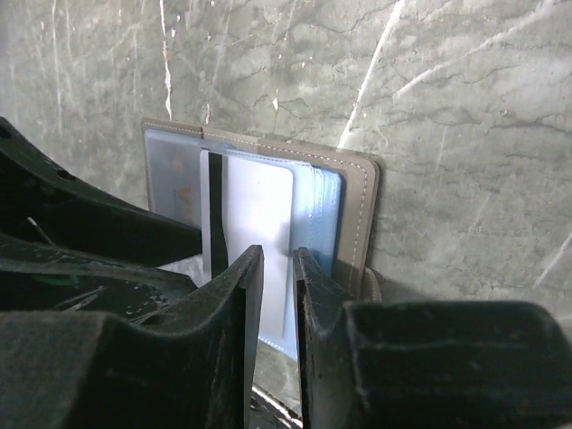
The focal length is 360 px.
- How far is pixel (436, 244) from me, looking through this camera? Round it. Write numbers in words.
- twelve centimetres
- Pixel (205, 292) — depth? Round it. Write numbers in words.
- nine centimetres
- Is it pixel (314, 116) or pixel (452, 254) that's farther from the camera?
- pixel (314, 116)
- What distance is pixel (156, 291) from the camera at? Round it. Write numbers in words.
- fifteen centimetres
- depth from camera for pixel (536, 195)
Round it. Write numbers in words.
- ten centimetres
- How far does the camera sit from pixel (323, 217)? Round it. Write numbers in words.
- fourteen centimetres
